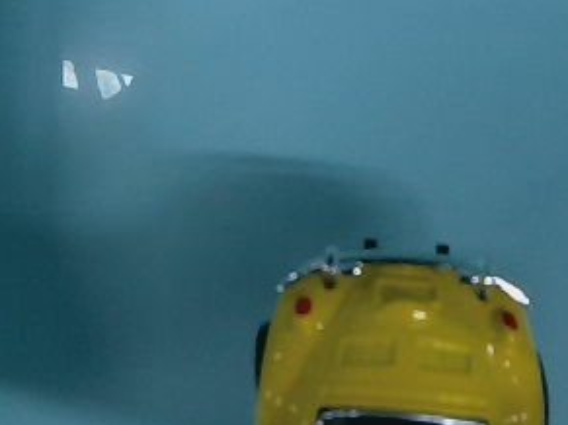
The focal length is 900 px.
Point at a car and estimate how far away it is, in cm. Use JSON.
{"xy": [401, 383], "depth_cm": 12.3}
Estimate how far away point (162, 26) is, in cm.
19.5
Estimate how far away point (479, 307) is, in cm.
13.4
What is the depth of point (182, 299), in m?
0.201
